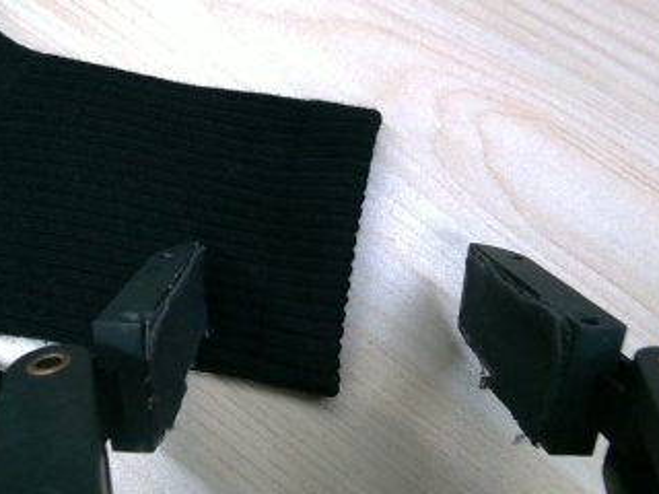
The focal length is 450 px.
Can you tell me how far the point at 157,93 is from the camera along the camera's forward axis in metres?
0.123

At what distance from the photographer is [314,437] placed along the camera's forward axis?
0.347 feet

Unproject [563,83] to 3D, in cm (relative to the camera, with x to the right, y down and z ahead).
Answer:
(7.0, -4.9, 13.9)

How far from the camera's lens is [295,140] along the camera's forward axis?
12.1cm

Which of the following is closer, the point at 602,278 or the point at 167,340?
the point at 167,340

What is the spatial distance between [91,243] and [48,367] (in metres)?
0.052

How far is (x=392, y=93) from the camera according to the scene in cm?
13.2

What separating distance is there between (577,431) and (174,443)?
0.269ft

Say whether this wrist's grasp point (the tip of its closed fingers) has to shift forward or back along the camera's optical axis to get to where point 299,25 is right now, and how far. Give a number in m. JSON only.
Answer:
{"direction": "forward", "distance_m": 0.022}

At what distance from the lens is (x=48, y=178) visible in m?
0.113

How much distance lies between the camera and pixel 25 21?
12.6 centimetres

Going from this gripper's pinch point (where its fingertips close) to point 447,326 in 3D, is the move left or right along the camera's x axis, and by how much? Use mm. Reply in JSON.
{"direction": "right", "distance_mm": 30}

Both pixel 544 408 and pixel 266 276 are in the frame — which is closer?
pixel 544 408

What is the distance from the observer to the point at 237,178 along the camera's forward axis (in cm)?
11.6

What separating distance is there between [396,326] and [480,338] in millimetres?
29

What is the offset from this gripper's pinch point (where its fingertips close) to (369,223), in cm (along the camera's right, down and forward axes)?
(1.1, -1.3, 0.8)

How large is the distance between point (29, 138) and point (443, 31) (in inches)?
4.91

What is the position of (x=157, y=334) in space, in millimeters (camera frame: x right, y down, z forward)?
(-25, 13, 64)

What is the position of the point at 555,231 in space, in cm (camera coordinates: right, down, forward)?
(6.1, -0.4, 12.6)

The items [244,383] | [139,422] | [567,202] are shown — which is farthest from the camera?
[567,202]

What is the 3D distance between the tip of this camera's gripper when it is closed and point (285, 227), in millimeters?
16

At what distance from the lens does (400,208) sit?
0.123 m

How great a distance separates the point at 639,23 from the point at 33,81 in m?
0.184

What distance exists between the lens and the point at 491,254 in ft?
0.295

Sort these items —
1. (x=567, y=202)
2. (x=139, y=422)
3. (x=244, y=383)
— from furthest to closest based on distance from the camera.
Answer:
(x=567, y=202)
(x=244, y=383)
(x=139, y=422)

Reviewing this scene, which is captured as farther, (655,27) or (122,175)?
(655,27)

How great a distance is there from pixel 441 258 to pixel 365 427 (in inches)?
1.85
